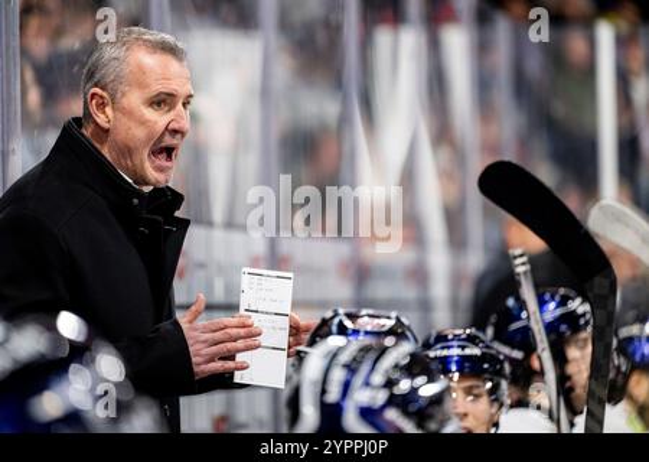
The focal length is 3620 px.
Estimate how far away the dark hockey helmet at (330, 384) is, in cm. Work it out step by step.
Opposite edges: (341, 334), (315, 432)
Physical size ≈ 16.8 cm
Size in the image = √((341 - 315)² + (432 - 334)²) = 101 px
Distance from the camera = focal length · physical size / size in the image = 3620 · 16.8 / 101 = 602.1 cm
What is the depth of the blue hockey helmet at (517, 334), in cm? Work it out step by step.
Opposite edges: (490, 341), (583, 296)
Physical size ≈ 20.5 cm
Size in the image = √((583 - 490)² + (341 - 296)²) = 103 px
Distance from the camera = focal length · physical size / size in the image = 3620 · 20.5 / 103 = 720.5 cm
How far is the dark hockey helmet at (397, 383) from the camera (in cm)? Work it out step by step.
Opposite edges: (345, 403), (447, 403)
Physical size ≈ 16.2 cm
Size in the image = 447 - 345 = 102 px
Distance from the camera = focal length · physical size / size in the image = 3620 · 16.2 / 102 = 574.9 cm
